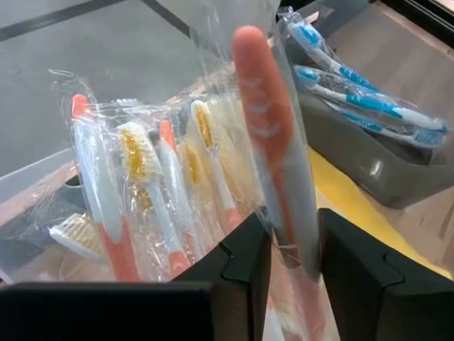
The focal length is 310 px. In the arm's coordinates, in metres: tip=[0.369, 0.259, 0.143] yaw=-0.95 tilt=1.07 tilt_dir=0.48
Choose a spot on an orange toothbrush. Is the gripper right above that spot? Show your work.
Orange toothbrush: pixel (270, 113)
Spot straight below the gripper: (295, 226)
Offset right in the image ≈ -0.020 m
Offset up in the image ≈ 0.008 m
Image right, in the arm's axes = (cos(yaw), sin(yaw)) = (cos(-0.95), sin(-0.95)) = (0.582, -0.813)
Image up, in the arm's axes = (-sin(yaw), cos(yaw)) = (0.813, 0.582)
Move = offset right × image right + offset up × image up = -0.020 × (0.582, -0.813) + 0.008 × (0.813, 0.582) = (-0.005, 0.021) m
Goal = tip + move = (0.369, 0.259) + (-0.005, 0.021) = (0.364, 0.280) m
Distance to move = √((-0.005)² + 0.021²) = 0.022 m
Lined up (within 0.02 m)? 0.022 ≥ 0.02, so no
